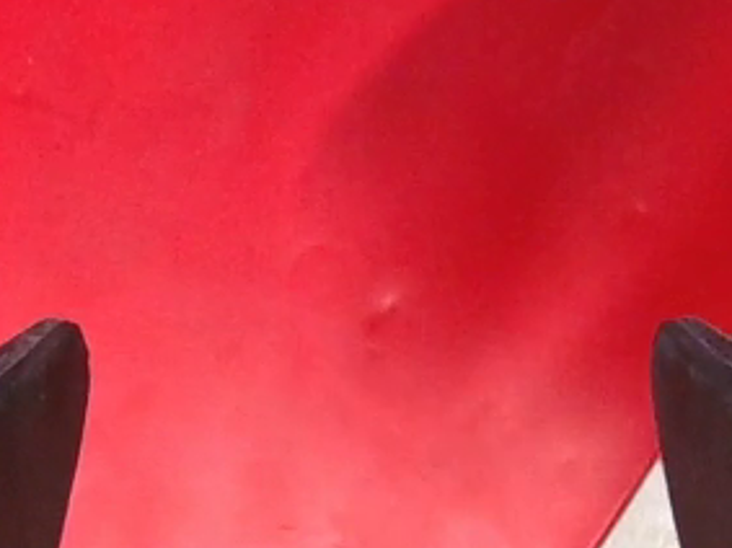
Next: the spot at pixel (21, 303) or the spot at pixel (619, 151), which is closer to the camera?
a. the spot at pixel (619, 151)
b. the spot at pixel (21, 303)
a
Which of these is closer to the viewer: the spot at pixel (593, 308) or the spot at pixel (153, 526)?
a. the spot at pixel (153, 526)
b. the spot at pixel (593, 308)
b
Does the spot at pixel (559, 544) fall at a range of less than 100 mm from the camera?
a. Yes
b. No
b
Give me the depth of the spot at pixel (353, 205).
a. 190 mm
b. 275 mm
a
